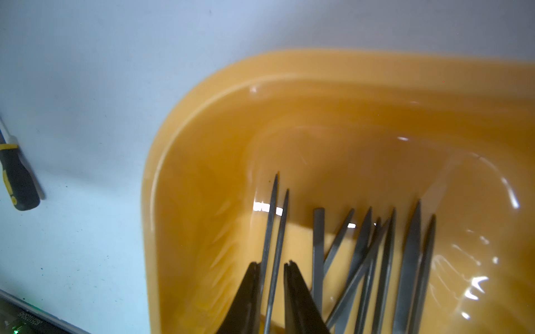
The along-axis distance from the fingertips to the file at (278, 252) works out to 1.0 in.
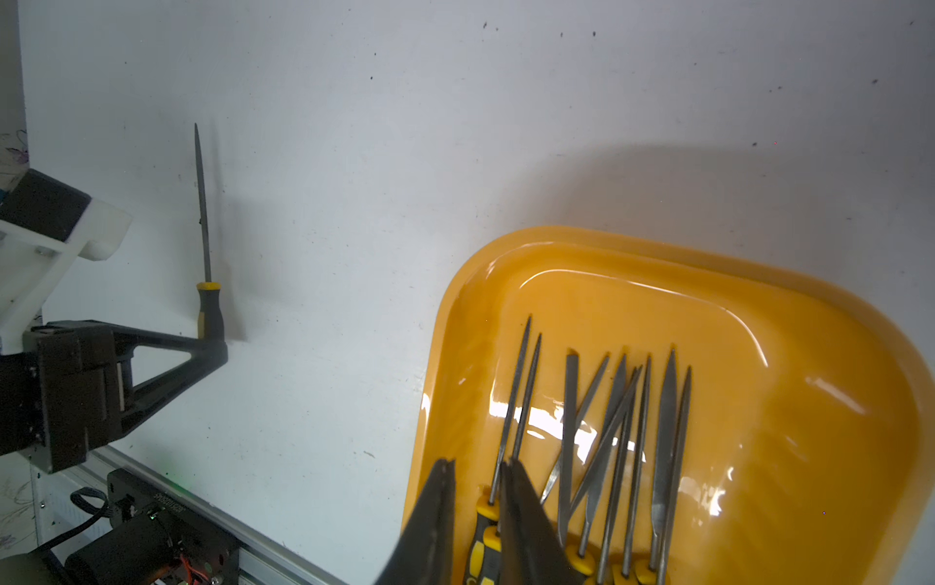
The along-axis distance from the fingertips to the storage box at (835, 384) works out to 1.7 in.
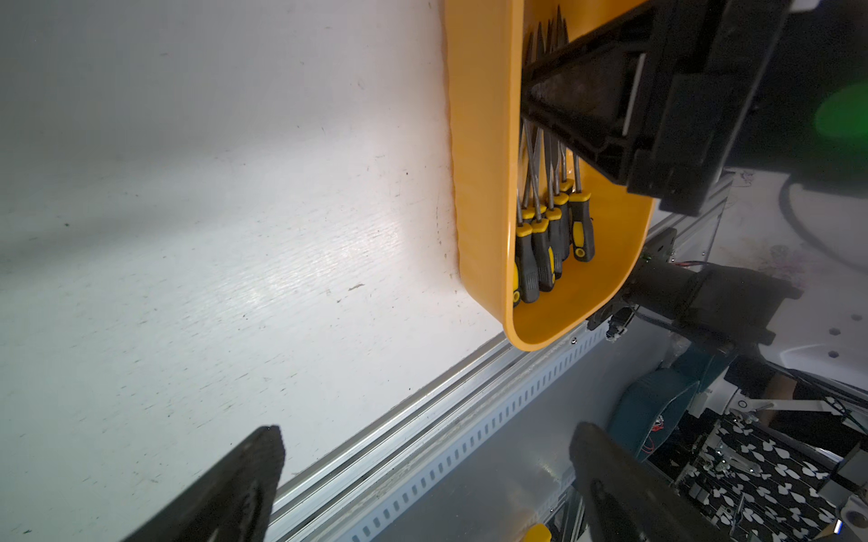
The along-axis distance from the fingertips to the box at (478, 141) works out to 4.4 in.
